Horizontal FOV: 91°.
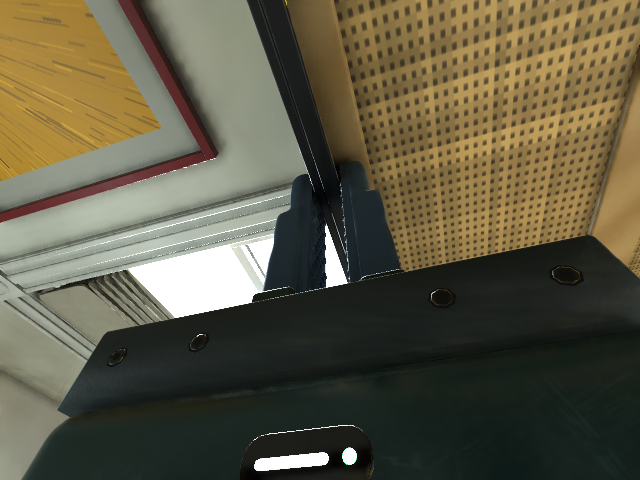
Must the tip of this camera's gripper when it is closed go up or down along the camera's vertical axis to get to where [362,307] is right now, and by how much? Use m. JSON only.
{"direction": "down", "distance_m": 0.039}

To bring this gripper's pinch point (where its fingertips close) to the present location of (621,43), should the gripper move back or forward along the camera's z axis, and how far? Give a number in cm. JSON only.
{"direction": "back", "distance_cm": 3.1}

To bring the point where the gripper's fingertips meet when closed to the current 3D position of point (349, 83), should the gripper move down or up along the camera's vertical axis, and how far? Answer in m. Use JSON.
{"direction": "up", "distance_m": 0.037}

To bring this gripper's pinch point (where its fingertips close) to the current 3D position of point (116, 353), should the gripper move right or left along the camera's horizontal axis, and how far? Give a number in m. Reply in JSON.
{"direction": "left", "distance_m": 0.052}

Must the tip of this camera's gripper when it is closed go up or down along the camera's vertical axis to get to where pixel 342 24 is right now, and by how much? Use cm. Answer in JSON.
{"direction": "up", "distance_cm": 5.4}

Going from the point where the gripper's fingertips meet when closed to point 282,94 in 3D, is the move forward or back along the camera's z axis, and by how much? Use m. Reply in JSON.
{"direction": "back", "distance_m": 0.042}

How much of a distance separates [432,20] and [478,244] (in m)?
0.117

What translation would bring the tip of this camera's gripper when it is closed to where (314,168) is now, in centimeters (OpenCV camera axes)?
(-0.8, -0.3, -2.4)

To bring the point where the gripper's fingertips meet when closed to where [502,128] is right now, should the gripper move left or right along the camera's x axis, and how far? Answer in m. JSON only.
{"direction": "right", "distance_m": 0.075}

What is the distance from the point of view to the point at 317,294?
0.068 metres

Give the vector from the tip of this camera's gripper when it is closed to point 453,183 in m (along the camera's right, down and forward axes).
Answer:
(0.061, -0.003, 0.007)

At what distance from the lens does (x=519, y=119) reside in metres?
0.137

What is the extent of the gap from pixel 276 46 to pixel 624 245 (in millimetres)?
208

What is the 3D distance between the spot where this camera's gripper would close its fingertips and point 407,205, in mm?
43

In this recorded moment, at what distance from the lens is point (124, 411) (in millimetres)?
60

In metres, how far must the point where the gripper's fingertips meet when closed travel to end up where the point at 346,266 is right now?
0.041

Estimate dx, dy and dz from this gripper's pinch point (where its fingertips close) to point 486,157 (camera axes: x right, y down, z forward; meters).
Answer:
(0.072, -0.013, -0.002)

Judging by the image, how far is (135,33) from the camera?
621mm

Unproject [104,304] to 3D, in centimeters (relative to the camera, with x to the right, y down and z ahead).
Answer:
(-76.7, 22.9, 112.6)

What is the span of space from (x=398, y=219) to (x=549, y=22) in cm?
9.7
